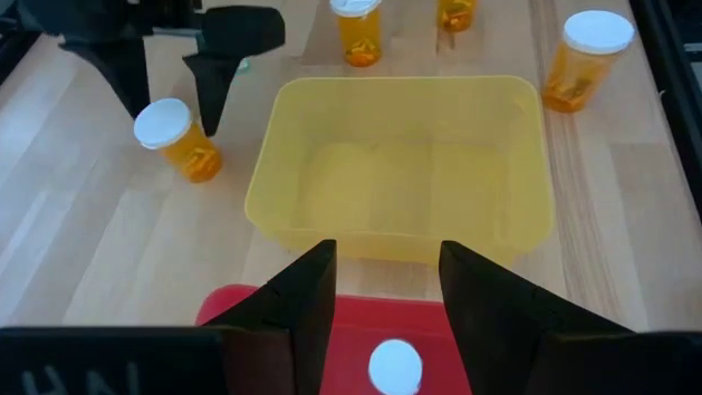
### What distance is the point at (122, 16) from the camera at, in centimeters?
21.1 centimeters

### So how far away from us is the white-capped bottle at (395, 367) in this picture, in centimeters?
17.8 centimeters

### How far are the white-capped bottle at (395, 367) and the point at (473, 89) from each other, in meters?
0.196 meters

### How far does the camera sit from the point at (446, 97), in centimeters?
27.2 centimeters

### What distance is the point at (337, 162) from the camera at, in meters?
0.320 meters

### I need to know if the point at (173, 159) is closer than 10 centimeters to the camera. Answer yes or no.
no

